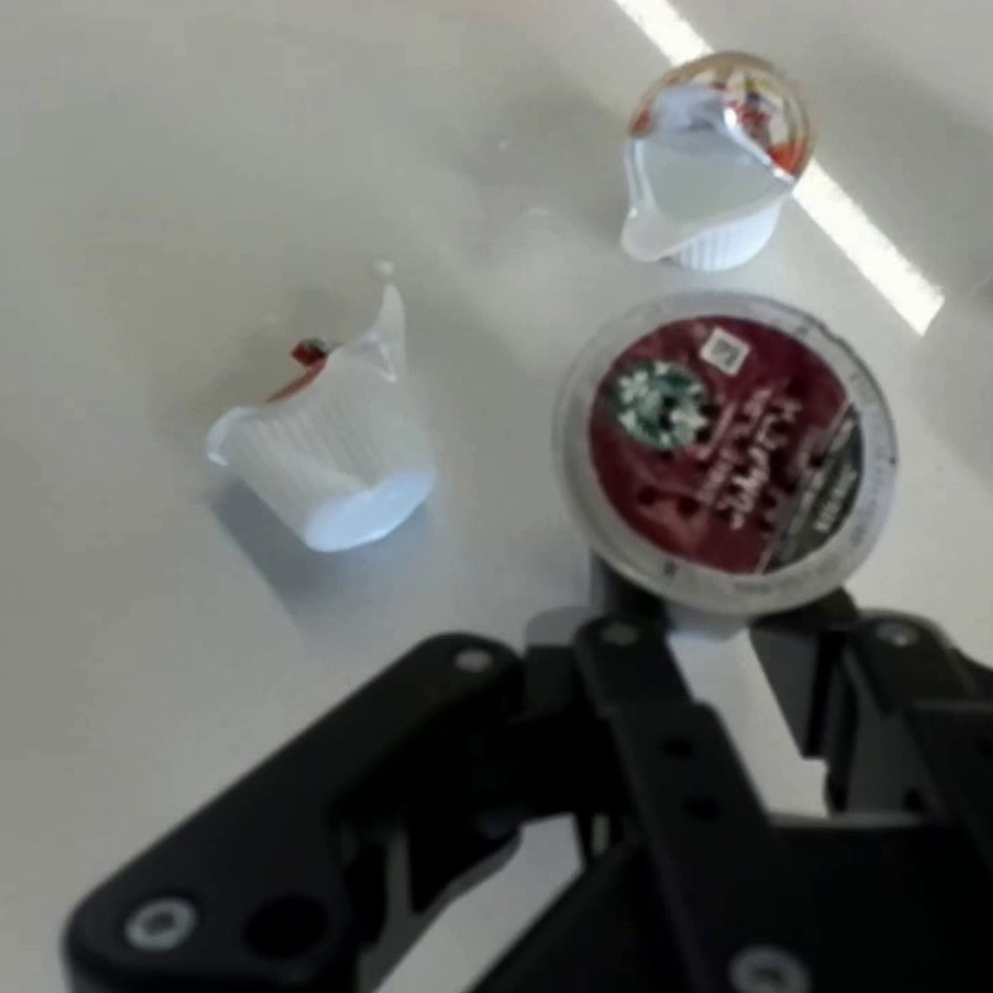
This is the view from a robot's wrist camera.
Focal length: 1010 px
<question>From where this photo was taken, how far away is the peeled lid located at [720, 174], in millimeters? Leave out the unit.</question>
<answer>180</answer>
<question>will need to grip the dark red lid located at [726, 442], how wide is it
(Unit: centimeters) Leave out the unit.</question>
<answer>4.7</answer>
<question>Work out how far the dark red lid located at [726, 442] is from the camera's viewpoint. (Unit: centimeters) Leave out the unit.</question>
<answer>14.1</answer>
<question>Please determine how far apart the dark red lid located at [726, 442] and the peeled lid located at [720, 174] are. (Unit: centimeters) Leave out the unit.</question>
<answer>6.4</answer>
